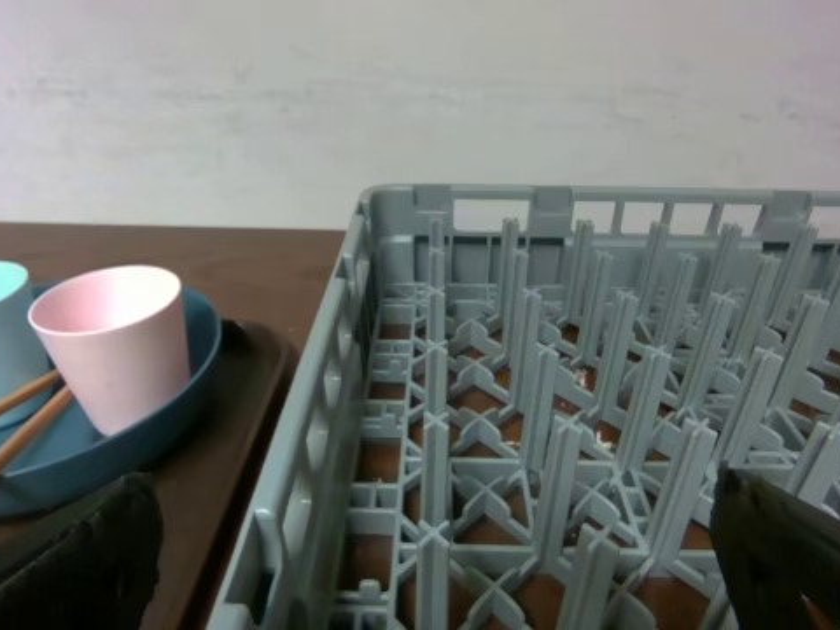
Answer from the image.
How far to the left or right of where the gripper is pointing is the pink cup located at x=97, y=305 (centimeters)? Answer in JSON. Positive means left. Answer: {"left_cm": 19.2}
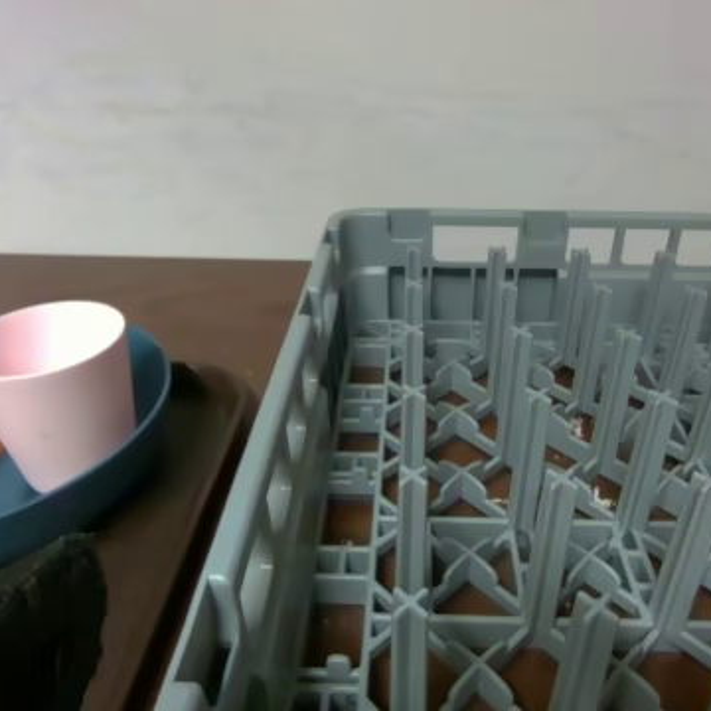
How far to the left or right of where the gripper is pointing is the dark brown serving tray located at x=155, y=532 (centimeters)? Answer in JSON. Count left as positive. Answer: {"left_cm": 12.2}
